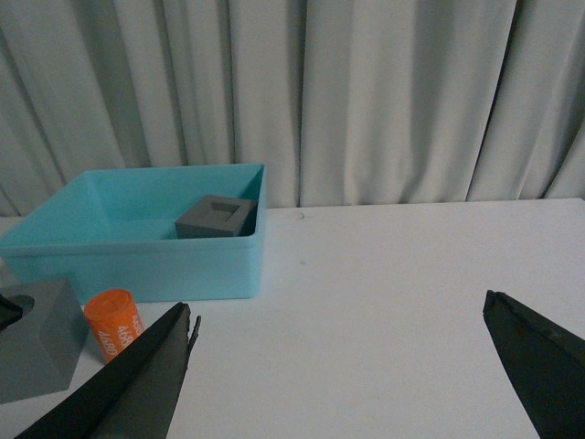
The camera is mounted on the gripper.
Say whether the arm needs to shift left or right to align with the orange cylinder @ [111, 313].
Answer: left
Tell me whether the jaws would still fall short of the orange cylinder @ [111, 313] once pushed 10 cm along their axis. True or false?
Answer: true
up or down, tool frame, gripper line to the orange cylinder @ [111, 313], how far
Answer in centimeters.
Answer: 18.3 cm down
